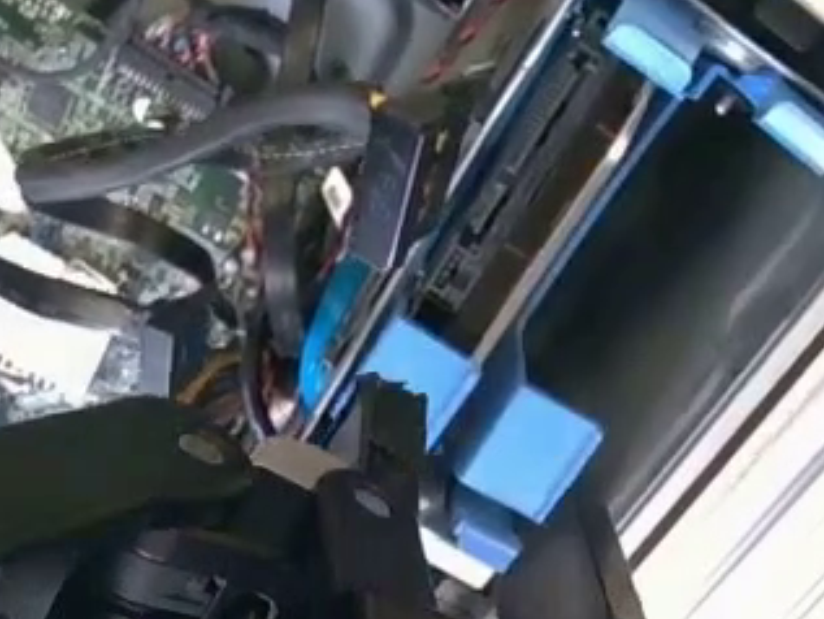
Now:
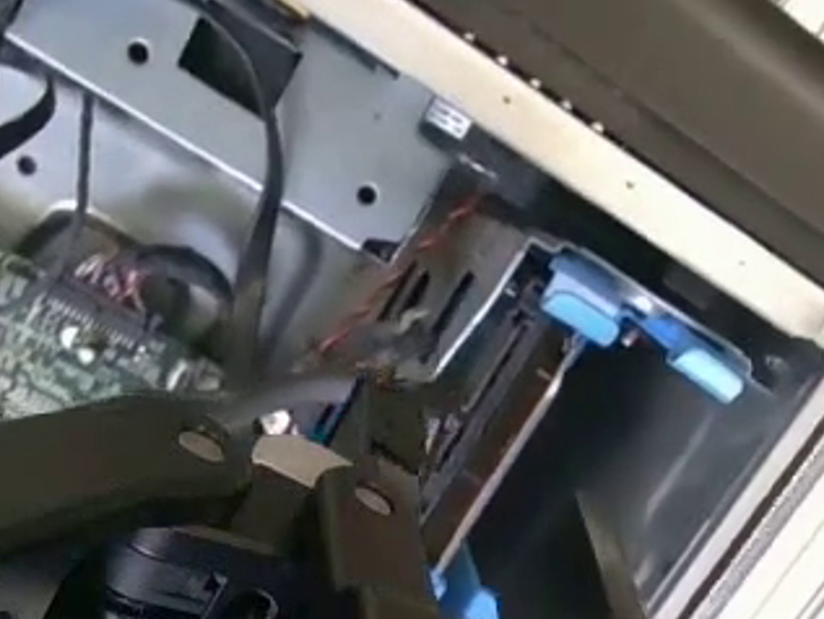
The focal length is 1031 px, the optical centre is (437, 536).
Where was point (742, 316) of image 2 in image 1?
out of view
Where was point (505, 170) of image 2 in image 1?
out of view
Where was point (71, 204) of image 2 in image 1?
out of view
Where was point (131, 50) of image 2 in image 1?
out of view
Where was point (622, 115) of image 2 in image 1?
out of view
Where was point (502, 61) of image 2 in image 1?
out of view
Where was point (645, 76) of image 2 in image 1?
out of view
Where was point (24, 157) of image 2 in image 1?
out of view
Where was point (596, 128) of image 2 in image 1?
out of view
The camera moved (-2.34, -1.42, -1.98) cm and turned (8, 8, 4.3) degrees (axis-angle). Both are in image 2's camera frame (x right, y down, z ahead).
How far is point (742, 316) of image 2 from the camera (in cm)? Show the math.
Same point in image 1: out of view, so can't triangulate
Depth ≈ 21.6 cm
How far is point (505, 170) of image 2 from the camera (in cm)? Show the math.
Same point in image 1: out of view, so can't triangulate
Depth ≈ 21.4 cm
